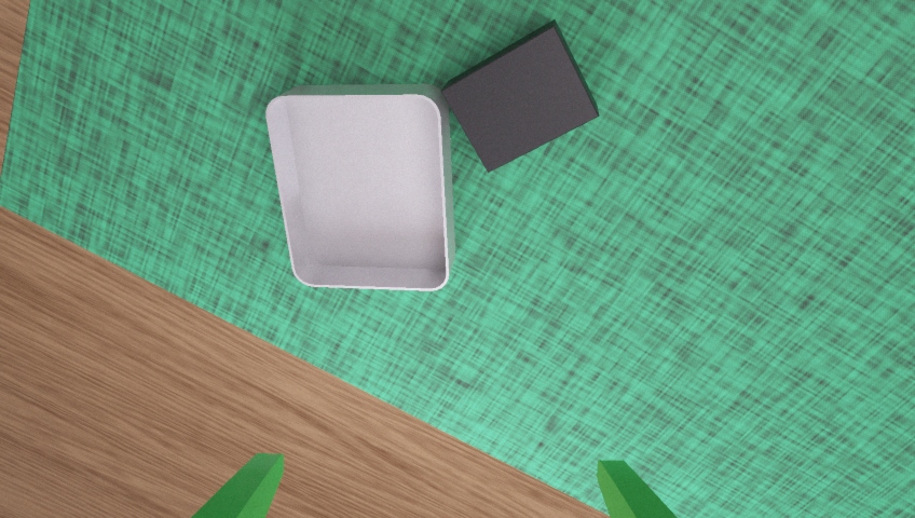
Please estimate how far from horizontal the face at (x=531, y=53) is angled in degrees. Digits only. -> 0
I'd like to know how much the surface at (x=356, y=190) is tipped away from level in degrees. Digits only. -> 0
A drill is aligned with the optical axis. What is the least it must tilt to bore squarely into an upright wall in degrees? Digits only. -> 62
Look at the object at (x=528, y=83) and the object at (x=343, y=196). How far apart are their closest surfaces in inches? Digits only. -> 0.3
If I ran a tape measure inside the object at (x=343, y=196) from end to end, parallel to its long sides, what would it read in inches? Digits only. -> 5.7
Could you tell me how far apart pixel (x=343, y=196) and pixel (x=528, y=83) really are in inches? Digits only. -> 6.9
